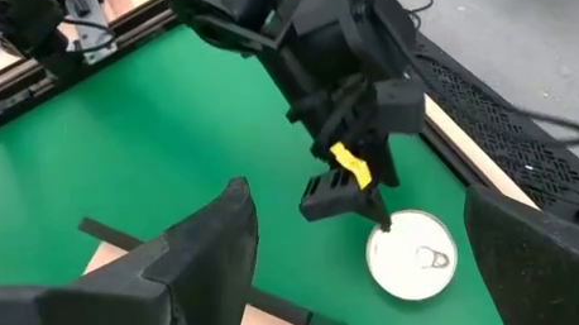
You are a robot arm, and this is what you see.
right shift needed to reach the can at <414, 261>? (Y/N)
Y
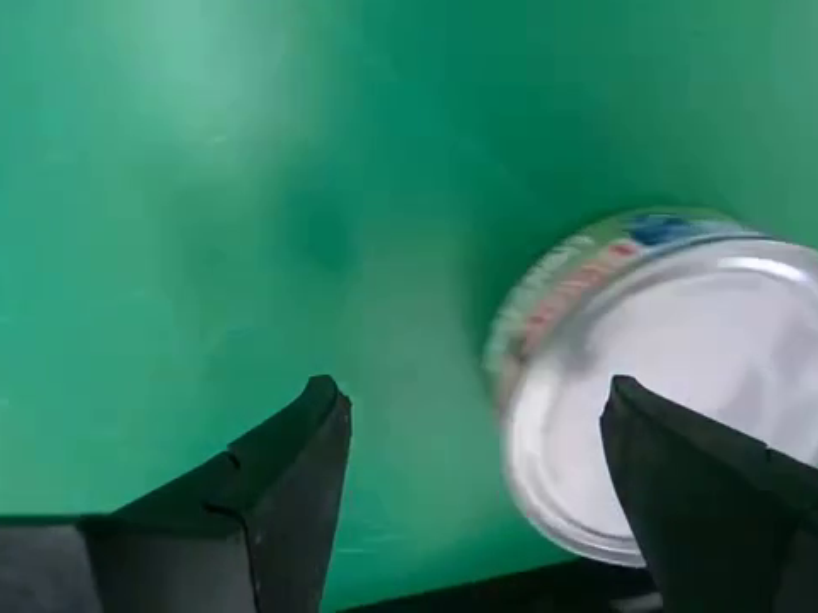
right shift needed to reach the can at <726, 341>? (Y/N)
Y
